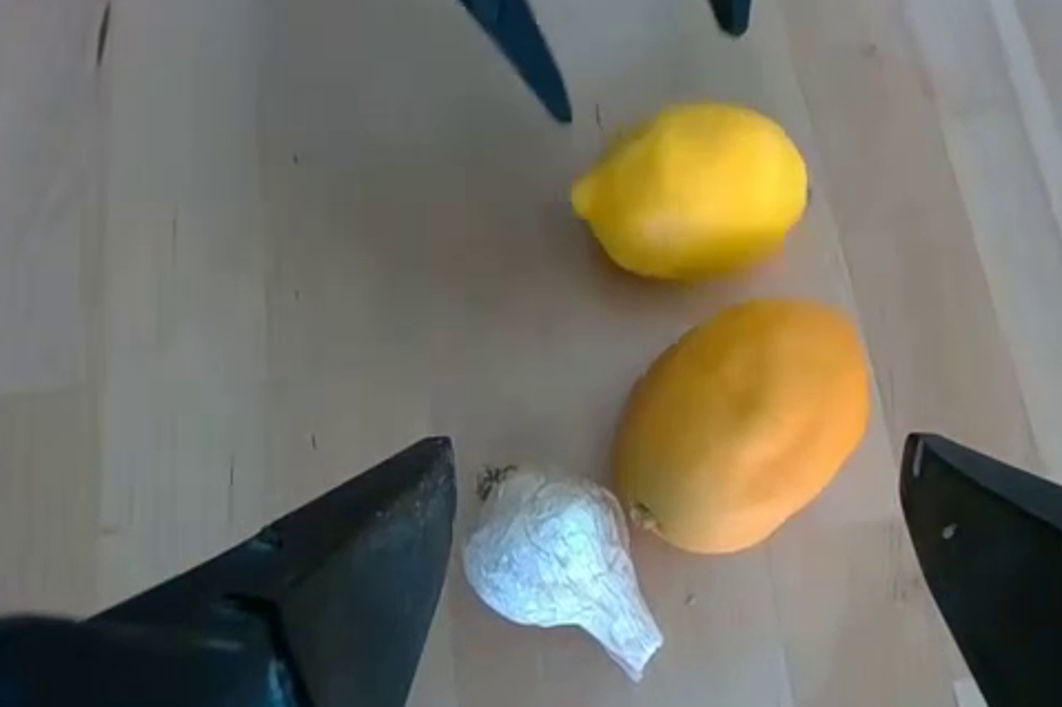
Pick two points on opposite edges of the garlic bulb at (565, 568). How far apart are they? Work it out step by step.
Actual size: about 3.7 cm
Opposite edges: (539, 626), (604, 487)
Apparent size = sqrt((604 - 539)^2 + (626 - 487)^2) = 153 px
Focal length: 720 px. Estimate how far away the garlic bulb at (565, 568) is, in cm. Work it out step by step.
Distance from the camera = focal length * actual size / apparent size = 720 * 3.7 / 153 = 17.4 cm
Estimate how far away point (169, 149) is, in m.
0.23
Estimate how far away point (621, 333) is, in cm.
22.8
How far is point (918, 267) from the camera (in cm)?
24.2
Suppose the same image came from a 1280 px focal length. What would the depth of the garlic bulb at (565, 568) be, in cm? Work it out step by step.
Distance from the camera = focal length * actual size / apparent size = 1280 * 3.7 / 153 = 31.0 cm
